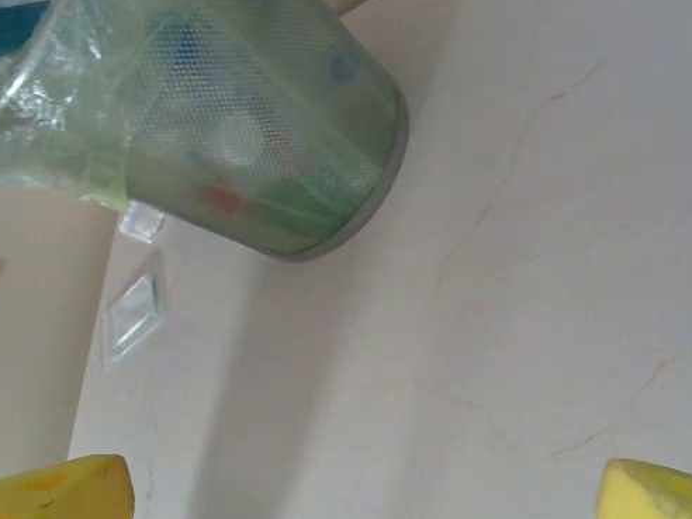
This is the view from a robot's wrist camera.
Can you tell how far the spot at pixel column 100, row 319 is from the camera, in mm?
764 millimeters
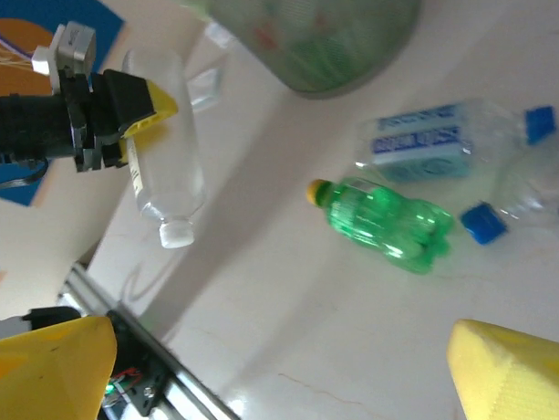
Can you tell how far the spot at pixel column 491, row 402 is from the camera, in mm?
78 millimeters
